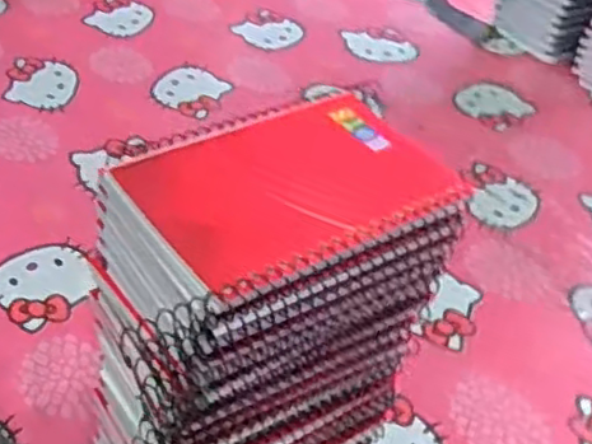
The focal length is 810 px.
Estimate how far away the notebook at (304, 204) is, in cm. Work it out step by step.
Opposite edges: (107, 272), (441, 162)
Real size ≈ 14.2 cm
Size in the image = √((441 - 107)² + (272 - 162)²) = 352 px
Distance = focal length · real size / size in the image = 810 · 14.2 / 352 = 32.7 cm
